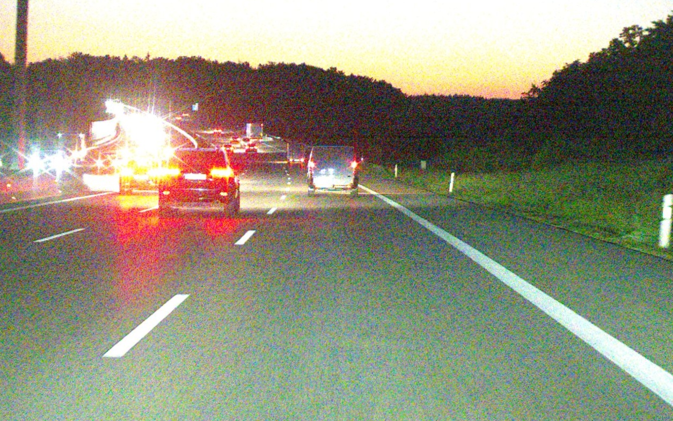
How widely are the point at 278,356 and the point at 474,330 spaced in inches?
107

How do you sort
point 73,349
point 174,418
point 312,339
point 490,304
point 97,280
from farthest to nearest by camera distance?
point 97,280, point 490,304, point 312,339, point 73,349, point 174,418

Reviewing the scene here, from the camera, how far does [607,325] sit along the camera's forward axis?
55.1ft

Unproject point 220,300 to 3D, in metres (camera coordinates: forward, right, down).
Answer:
(18.96, -1.20, 0.92)

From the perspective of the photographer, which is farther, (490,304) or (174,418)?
(490,304)

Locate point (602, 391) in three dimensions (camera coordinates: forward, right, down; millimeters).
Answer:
(12082, 1751, 1179)

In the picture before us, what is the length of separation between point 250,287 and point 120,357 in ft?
23.8

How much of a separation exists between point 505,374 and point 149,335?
11.6 feet

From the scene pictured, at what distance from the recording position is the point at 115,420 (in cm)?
1048

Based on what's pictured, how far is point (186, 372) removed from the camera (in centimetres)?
1283

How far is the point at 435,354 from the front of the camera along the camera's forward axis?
46.3ft

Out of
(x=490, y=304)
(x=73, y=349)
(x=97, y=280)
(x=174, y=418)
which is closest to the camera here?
(x=174, y=418)

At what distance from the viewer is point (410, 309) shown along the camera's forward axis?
18237 mm

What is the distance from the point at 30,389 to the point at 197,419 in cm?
166

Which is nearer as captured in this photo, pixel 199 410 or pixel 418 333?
pixel 199 410

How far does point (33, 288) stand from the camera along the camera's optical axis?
2029 cm

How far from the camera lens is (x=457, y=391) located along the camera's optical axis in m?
11.9

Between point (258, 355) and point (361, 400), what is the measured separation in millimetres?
2608

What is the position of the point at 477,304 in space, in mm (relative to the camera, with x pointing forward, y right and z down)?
(18860, 1447, 953)

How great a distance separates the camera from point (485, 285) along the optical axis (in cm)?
2174

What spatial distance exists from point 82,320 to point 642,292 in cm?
723

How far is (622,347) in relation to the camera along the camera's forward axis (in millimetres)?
14855
